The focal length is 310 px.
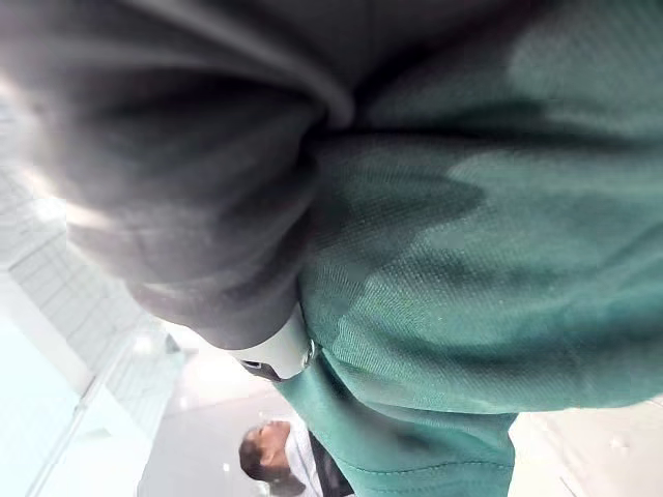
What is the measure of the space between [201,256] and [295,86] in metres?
0.038

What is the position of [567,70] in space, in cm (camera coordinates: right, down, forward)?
(4.3, -3.4, 5.5)

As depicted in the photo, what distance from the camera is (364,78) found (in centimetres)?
6.3

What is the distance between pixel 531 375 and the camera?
0.248ft

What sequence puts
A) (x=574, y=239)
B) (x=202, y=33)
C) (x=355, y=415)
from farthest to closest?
(x=355, y=415) → (x=574, y=239) → (x=202, y=33)

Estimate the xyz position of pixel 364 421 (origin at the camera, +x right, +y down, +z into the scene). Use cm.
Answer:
(1.5, 5.8, 11.4)

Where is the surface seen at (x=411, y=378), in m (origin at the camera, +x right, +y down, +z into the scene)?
(0.023, 0.031, 0.082)

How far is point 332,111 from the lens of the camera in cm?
6.4

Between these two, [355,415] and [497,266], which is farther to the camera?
[355,415]

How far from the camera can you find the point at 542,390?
7.7 cm

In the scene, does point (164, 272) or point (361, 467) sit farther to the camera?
point (361, 467)

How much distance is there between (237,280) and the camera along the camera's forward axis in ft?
0.232

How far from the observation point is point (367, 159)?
0.066m

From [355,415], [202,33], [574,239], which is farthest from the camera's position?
[355,415]

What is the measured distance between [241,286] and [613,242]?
0.082 m

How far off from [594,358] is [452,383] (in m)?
0.034

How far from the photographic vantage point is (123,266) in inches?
2.71

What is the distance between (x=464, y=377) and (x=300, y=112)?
0.073m

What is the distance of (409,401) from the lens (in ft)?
0.295

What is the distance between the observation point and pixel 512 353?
0.076 m

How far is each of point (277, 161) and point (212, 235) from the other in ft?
0.063

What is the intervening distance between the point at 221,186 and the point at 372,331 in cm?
5.0

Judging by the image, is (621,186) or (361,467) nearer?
(621,186)
